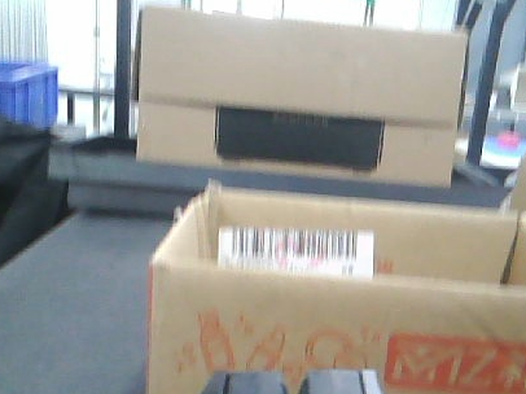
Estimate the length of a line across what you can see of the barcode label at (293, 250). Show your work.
Actual size ≈ 9.5 cm
Endpoints: (219, 248), (373, 254)
Apparent size = √((373 − 219)² + (254 − 248)²) = 154 px
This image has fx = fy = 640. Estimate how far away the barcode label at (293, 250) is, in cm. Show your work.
Depth = focal length × actual size ÷ apparent size = 640 × 9.5 ÷ 154 = 39.5 cm
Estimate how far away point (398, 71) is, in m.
0.926
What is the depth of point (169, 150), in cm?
93.9
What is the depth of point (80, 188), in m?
0.905
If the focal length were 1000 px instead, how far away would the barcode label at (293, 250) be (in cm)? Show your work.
Depth = focal length × actual size ÷ apparent size = 1000 × 9.5 ÷ 154 = 61.7 cm
